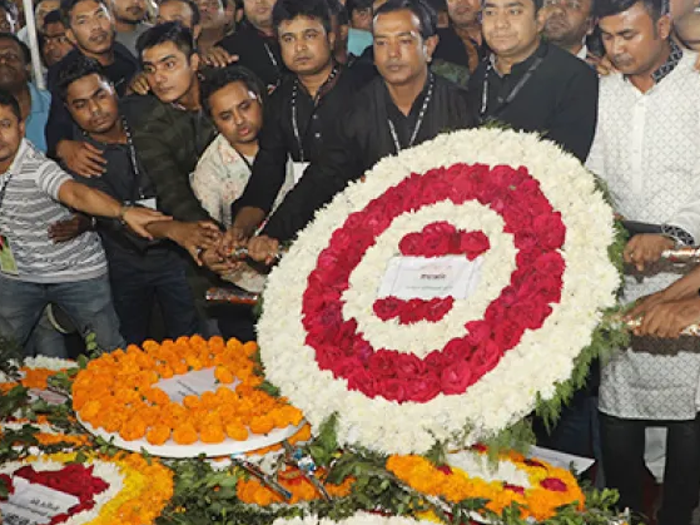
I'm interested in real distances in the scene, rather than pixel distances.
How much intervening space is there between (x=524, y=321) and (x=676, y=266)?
104 centimetres

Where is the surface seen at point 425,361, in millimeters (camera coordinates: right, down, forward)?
(263, 343, 3786)

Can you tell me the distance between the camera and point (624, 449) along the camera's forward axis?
16.6ft

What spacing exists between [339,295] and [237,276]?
1.30m

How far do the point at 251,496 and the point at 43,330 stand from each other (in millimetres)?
3142

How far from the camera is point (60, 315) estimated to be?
6.54m

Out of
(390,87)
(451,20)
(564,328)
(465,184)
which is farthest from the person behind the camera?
(451,20)

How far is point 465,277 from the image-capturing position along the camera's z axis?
13.1 ft

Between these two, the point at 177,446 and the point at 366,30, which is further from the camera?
the point at 366,30

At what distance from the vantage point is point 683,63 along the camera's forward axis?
4762 mm

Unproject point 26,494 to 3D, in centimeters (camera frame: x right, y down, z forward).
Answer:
(-116, 83, 401)

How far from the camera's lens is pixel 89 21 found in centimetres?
724

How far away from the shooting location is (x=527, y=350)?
360 cm

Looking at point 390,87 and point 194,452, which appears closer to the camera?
point 194,452

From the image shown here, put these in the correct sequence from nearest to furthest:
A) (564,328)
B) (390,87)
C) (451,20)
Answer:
(564,328) < (390,87) < (451,20)

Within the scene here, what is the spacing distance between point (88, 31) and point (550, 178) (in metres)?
4.23

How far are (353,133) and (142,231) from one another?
44.4 inches

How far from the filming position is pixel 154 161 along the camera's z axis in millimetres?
5936

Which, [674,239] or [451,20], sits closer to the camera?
[674,239]

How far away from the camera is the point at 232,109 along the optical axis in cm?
574

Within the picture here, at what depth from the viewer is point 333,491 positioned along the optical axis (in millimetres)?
3865

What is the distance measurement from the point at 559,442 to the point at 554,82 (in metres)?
1.81

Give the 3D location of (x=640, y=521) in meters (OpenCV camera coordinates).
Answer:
(0.97, 0.87, 3.62)
